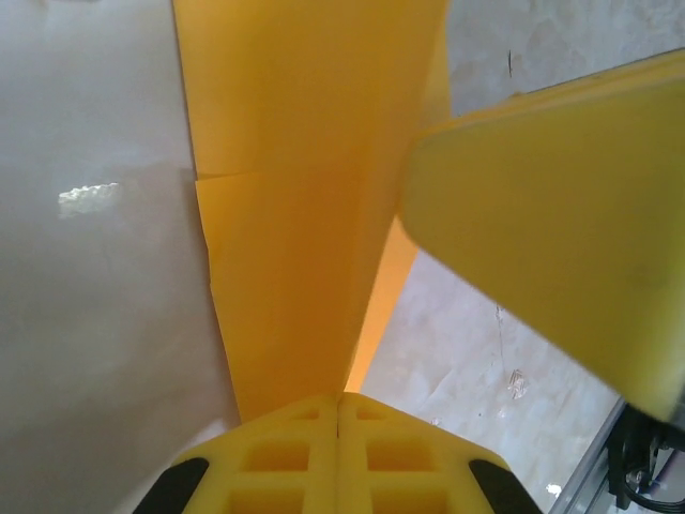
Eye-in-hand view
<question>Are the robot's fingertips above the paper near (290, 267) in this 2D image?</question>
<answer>No.</answer>
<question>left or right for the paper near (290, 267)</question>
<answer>left</answer>
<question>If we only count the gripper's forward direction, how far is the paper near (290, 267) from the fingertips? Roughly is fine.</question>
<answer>Something like 0.03m.</answer>
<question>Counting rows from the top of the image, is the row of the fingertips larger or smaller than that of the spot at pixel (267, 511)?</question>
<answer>The row number is smaller for the fingertips.</answer>
